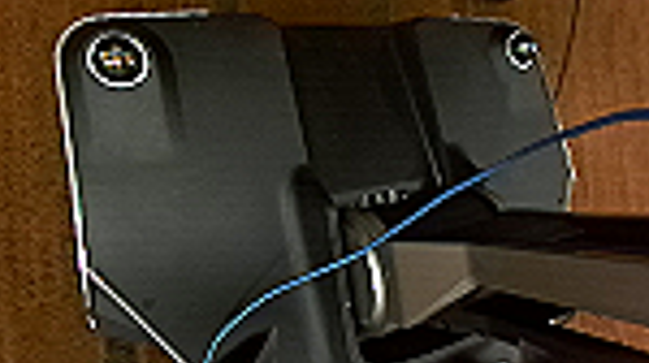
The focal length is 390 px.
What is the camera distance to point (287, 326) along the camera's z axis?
388mm

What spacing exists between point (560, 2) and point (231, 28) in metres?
1.024

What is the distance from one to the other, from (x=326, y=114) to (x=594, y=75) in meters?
1.015

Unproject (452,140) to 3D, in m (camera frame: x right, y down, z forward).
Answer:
(0.167, -0.054, 0.510)

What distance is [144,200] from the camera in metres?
0.376

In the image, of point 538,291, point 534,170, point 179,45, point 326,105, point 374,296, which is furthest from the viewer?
point 534,170

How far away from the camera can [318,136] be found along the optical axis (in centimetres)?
47.4

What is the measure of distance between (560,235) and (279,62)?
326mm

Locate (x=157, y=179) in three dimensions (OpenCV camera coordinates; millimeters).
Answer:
(-160, -2, 382)

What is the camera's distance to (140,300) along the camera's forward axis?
1.183 feet

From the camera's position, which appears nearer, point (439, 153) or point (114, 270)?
point (114, 270)

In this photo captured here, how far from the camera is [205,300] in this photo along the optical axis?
375 mm

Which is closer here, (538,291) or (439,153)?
(538,291)

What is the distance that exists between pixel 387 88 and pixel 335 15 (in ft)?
1.125

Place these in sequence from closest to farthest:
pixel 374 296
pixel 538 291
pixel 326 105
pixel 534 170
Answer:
1. pixel 538 291
2. pixel 374 296
3. pixel 326 105
4. pixel 534 170

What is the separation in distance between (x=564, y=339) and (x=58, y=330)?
2.141 feet

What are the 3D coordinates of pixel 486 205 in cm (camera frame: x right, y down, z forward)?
(16.7, 2.4, 39.9)

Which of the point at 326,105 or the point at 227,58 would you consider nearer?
the point at 227,58

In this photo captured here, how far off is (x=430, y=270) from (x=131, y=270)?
0.265 m

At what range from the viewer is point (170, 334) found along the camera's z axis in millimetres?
363

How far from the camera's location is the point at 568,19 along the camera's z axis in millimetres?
1067

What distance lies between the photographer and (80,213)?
0.358m

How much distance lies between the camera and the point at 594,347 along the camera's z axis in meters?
0.226
